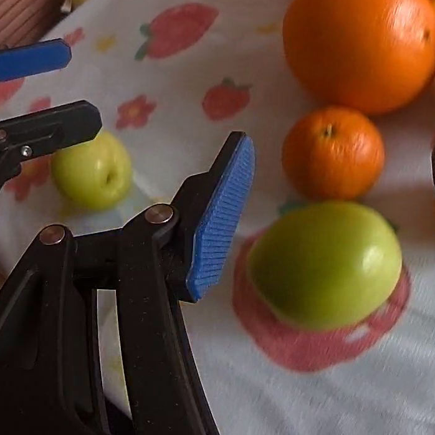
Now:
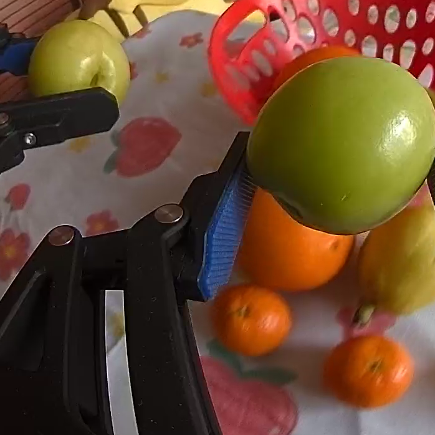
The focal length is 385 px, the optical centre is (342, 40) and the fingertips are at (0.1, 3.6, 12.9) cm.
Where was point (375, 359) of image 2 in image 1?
out of view
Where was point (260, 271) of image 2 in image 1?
[342, 84]
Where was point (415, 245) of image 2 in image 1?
out of view
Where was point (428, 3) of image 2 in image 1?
out of view
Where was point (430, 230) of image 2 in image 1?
out of view
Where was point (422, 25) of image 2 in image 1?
out of view
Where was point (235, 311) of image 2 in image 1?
[319, 133]
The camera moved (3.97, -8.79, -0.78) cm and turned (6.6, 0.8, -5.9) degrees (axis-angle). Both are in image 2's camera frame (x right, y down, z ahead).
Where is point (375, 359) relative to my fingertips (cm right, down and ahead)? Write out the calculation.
Match in image 1: out of view, so can't triangulate
Estimated depth ≈ 14.0 cm
Right of the camera ≈ 1.6 cm
Down from the camera ≈ 15.7 cm
From the fingertips = (right, down, depth) - fingertips = (1.6, 15.7, 14.0) - (0.1, 3.6, 12.9) = (1.5, 12.1, 1.1) cm
Is that point where the fingertips would close? no
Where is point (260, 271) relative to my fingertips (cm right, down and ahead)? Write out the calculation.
Match in image 1: (342, 84)
Lens distortion: too large to triangulate
Estimated depth ≈ 18.3 cm
Right of the camera ≈ -4.5 cm
Down from the camera ≈ 12.9 cm
From the fingertips = (right, down, depth) - fingertips = (-4.5, 12.9, 18.3) - (0.1, 3.6, 12.9) = (-4.6, 9.3, 5.4) cm
Is that point where the fingertips would close? no
